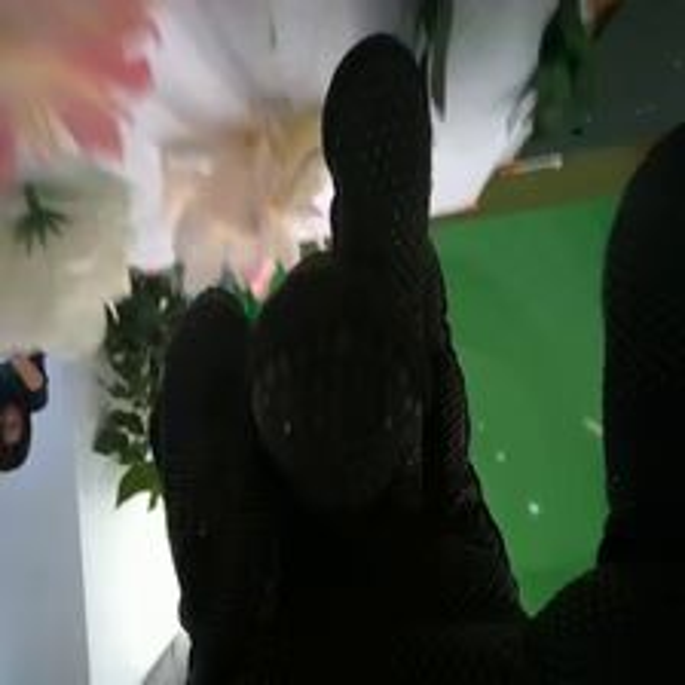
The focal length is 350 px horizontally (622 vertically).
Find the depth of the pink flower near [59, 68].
About 5.9 centimetres.
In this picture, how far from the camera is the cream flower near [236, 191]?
About 11.9 centimetres.
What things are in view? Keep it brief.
Black fingers, flowers, leaves, green surface, a person
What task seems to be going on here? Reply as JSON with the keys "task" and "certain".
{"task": "unclear, possibly reaching near some flowers", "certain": false}
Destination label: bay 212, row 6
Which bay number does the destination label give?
The label gives bay 212.
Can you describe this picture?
Thick black textured fingers fill the foreground, with blurry pale and pink flowers, green leaves and a bright green surface behind them.
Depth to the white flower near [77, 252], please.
About 14.7 centimetres.
